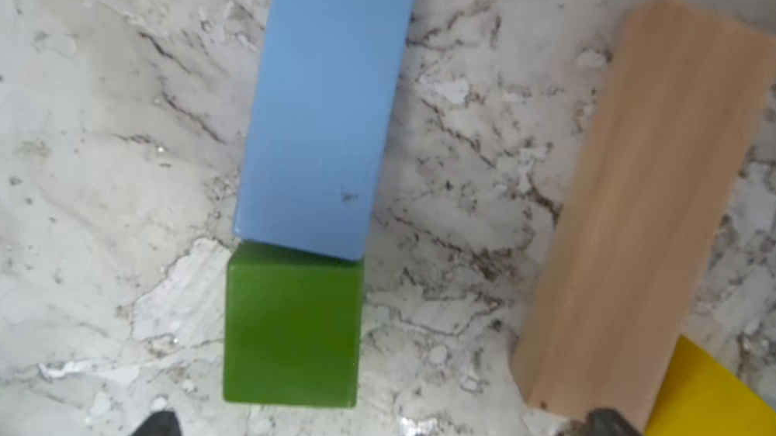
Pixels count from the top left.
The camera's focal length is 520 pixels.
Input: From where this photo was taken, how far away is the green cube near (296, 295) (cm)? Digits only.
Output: 11.3
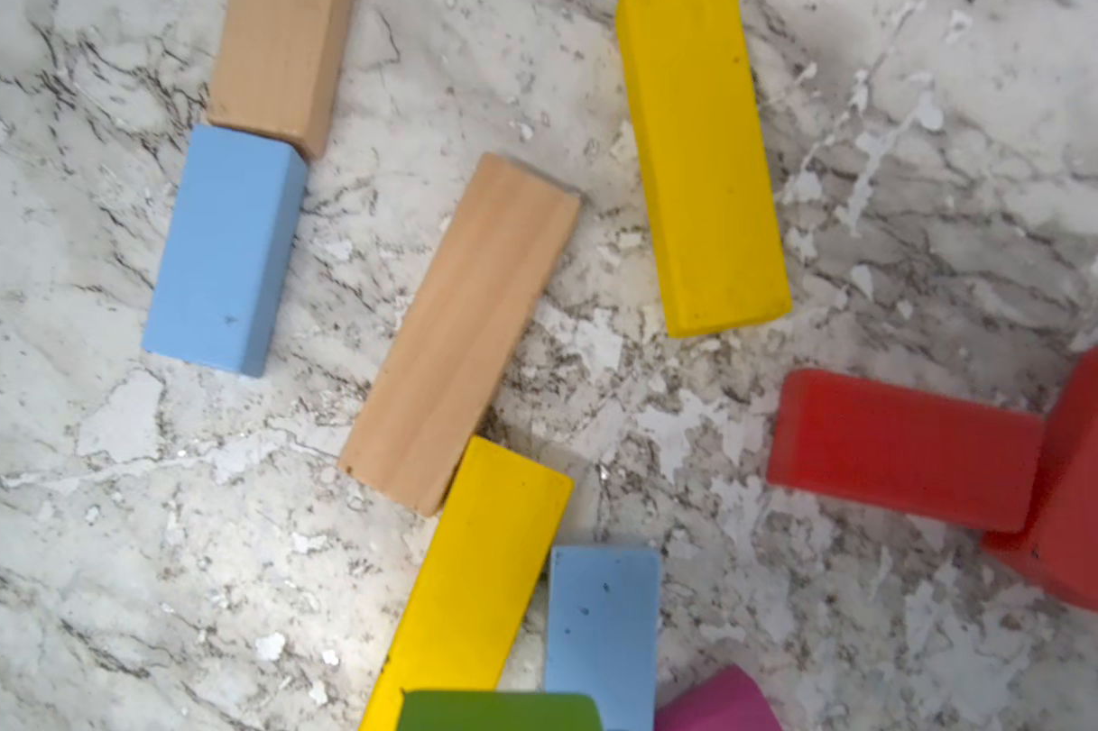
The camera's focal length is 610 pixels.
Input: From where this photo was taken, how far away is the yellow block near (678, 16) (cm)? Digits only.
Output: 16.2
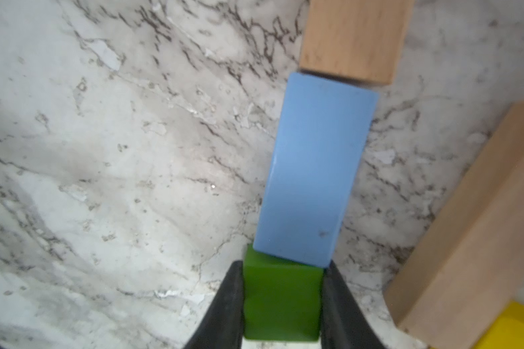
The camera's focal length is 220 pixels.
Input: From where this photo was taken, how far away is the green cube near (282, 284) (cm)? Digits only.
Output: 8.2
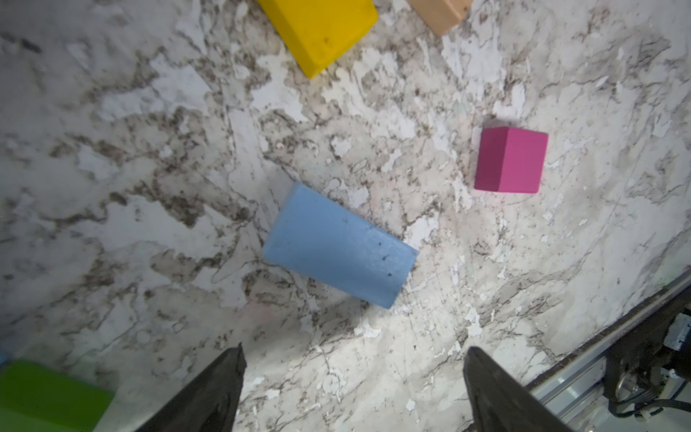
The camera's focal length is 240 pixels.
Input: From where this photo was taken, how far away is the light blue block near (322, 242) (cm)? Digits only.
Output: 9.4
